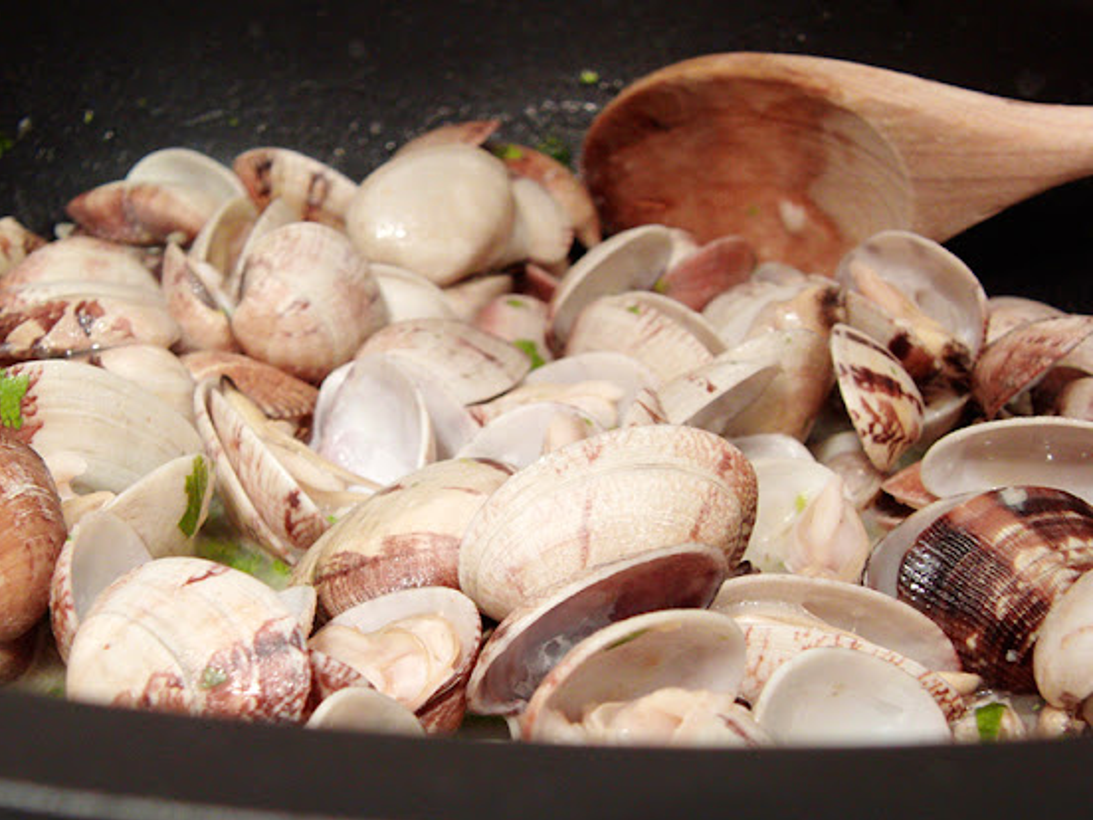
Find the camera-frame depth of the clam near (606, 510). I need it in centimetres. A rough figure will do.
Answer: 21 centimetres
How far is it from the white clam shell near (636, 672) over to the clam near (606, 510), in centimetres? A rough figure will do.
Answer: 2 centimetres
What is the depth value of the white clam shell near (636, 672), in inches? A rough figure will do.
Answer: 8 inches
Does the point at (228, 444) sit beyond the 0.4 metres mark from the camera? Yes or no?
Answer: No
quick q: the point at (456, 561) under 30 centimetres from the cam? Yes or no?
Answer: Yes
